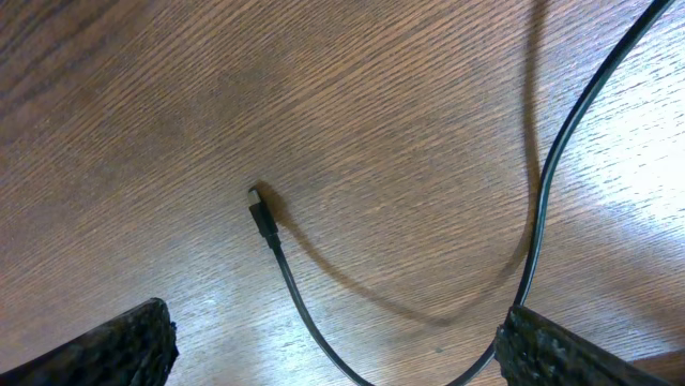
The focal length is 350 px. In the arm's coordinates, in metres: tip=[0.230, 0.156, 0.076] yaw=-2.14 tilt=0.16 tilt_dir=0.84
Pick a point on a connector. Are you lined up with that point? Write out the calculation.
Connector: at (260, 210)
Spot straight below the gripper: (367, 194)
Error right in the image ≈ -0.054 m
Error up in the image ≈ -0.010 m
Image right, in the arm's axes = (cos(yaw), sin(yaw)) = (cos(-2.14), sin(-2.14)) = (-0.539, -0.842)
Image up, in the arm's axes = (-sin(yaw), cos(yaw)) = (0.842, -0.539)
Move = error right × image right + error up × image up = -0.054 × (-0.539, -0.842) + (-0.010) × (0.842, -0.539) = (0.021, 0.051) m
Target = tip + move = (0.230, 0.156) + (0.021, 0.051) = (0.251, 0.207) m
Length of the move = √(0.021² + 0.051²) = 0.055 m
Lined up (within 0.02 m)? 0.055 ≥ 0.02, so no
